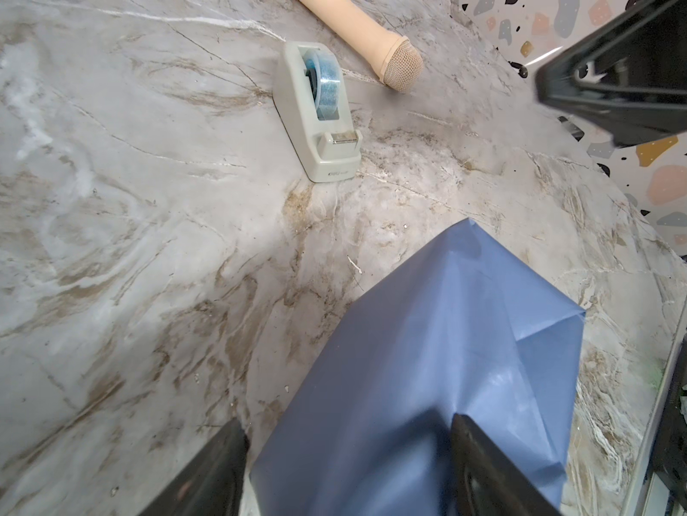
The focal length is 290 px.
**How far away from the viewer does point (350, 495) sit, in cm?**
7.8 cm.

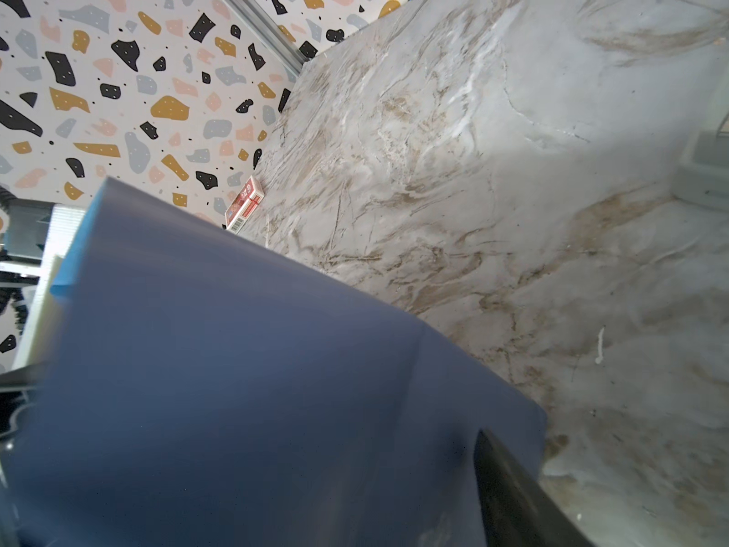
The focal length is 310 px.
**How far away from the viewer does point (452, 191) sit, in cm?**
26.3 cm.

